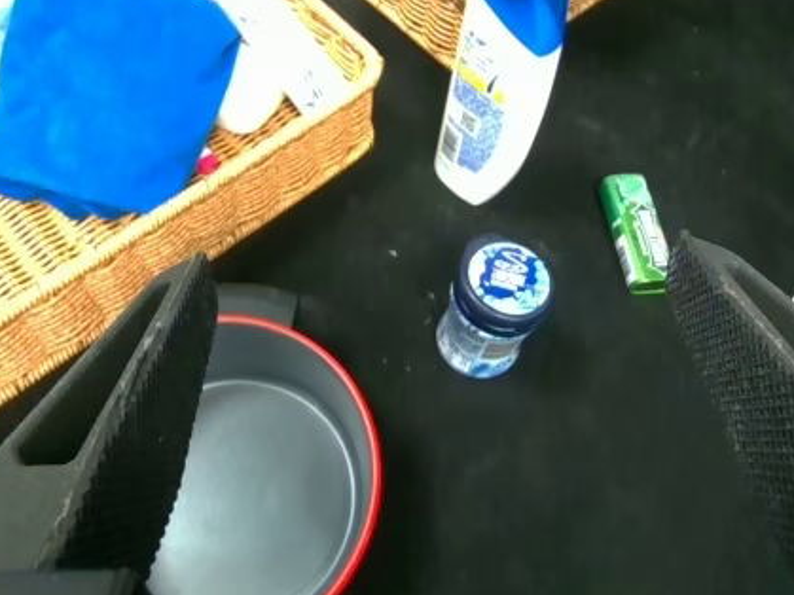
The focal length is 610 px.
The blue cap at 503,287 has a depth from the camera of 29 cm.
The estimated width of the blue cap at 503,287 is 4 cm.
